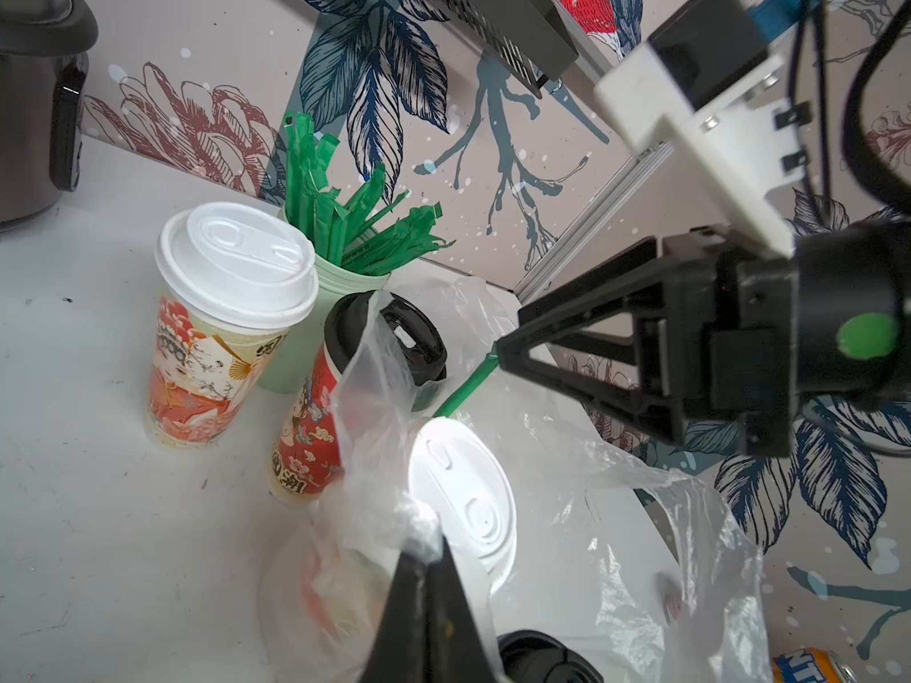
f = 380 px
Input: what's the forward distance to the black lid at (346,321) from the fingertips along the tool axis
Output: 6.0 in
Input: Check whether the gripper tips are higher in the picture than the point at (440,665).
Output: yes
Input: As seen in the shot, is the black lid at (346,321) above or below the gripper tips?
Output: above
